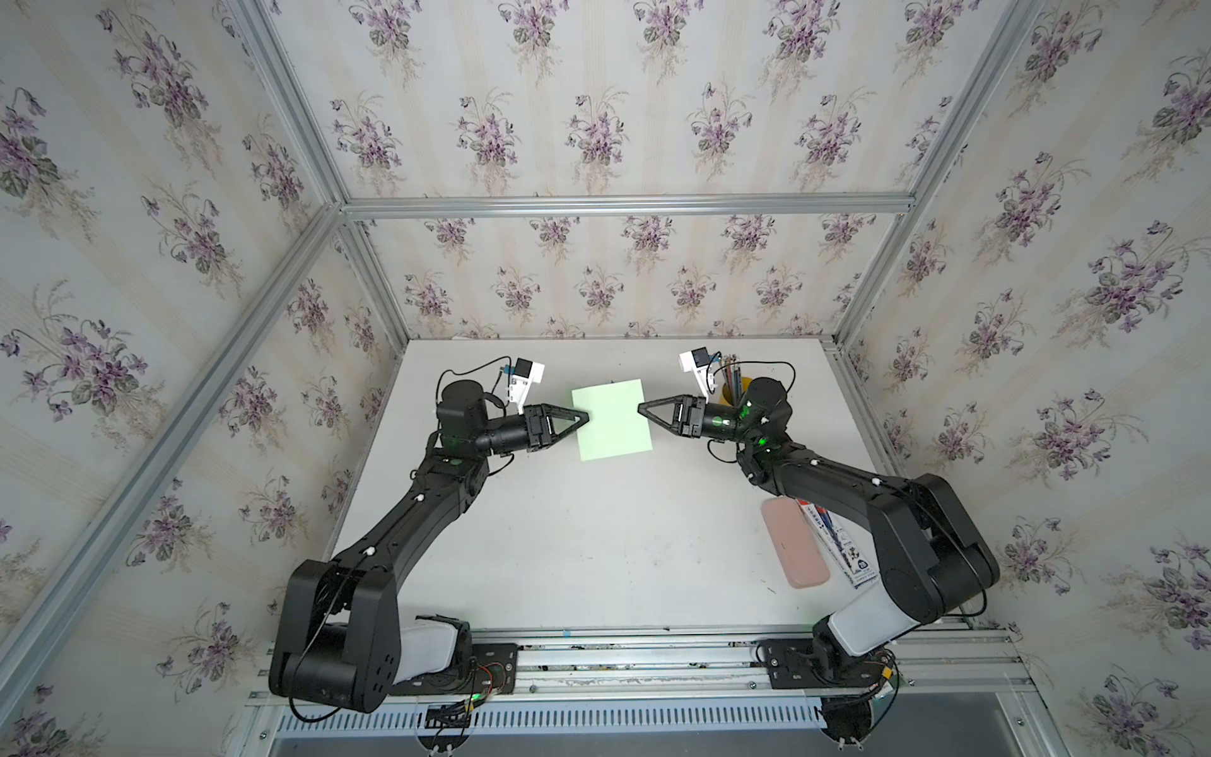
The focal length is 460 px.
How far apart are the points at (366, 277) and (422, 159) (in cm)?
31.4
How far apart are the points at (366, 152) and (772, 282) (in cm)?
94.7
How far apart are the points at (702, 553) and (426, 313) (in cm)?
89.4
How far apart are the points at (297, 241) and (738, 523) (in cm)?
99.3
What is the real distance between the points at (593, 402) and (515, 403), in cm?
12.8
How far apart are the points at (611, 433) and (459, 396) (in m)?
0.251
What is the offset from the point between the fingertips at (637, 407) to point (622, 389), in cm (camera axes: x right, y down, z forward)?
-2.6, -3.0, 0.8
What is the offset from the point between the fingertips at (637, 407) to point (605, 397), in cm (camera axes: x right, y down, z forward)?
-5.4, -1.6, 1.1
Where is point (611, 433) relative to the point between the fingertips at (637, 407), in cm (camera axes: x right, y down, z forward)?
-4.4, 4.2, -0.1
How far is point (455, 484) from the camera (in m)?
0.600
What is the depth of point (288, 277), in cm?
77.8
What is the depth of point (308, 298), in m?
0.891
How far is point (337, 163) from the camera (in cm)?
90.8
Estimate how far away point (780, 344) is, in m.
1.268
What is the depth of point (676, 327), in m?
1.247
